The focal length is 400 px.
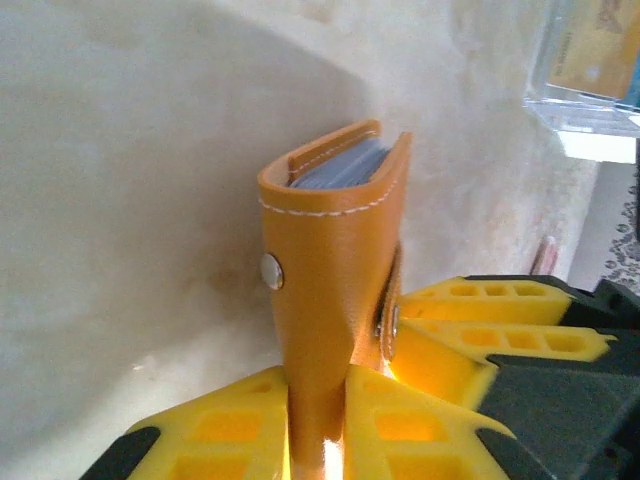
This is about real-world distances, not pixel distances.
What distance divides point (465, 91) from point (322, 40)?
0.331 ft

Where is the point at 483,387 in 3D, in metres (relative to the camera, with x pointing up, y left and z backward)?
(-0.039, -0.046, -0.106)

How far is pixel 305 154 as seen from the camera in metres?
0.091

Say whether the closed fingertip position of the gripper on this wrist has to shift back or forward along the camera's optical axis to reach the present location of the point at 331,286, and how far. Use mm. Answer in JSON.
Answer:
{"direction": "back", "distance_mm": 24}

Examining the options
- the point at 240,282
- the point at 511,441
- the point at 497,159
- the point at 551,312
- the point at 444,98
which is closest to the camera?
the point at 511,441

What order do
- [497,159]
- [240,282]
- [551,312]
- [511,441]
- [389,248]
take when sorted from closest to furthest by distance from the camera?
[511,441] < [389,248] < [240,282] < [551,312] < [497,159]

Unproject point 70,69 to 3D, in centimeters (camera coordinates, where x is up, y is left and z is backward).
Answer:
(3.0, 4.2, -6.8)

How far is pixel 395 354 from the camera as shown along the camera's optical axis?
130 mm

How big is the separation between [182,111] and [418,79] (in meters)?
0.101

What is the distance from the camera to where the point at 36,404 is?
7.8 centimetres

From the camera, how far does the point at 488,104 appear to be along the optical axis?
206mm

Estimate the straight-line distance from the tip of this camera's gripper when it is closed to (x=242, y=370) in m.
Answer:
0.034

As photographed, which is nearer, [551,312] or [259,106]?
[259,106]

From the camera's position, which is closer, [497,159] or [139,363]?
[139,363]

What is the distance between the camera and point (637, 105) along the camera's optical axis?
0.253m

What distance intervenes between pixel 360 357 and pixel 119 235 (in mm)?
58

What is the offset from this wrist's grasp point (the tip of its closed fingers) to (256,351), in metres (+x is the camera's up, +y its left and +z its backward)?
(0.001, 0.018, -0.027)

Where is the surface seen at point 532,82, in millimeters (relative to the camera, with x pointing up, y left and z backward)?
(100, -137, -243)

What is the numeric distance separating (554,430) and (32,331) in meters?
0.126

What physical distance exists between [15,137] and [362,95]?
0.315 feet

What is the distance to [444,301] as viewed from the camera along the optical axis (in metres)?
0.146

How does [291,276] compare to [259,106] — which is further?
[259,106]

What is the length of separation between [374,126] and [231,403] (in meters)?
0.089

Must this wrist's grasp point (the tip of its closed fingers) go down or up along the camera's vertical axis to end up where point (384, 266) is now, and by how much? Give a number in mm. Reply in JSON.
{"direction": "up", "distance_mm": 29}

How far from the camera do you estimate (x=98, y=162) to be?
0.246 ft

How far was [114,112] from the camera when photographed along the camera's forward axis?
2.94 inches

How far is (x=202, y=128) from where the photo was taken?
0.089m
